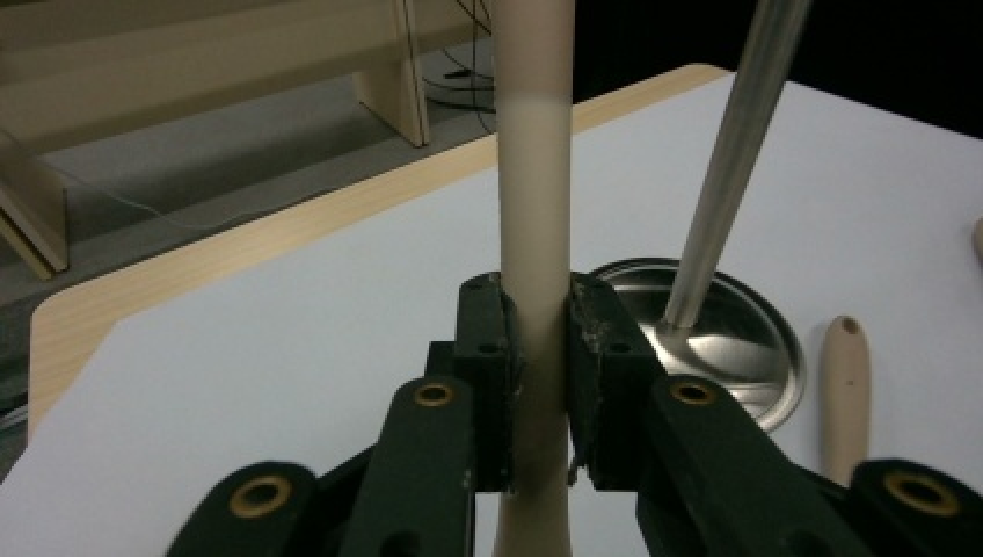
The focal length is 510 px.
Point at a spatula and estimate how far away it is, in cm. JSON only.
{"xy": [534, 175], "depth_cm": 8.8}
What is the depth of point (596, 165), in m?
0.482
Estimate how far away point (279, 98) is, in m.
2.102
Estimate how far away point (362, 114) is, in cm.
196.2
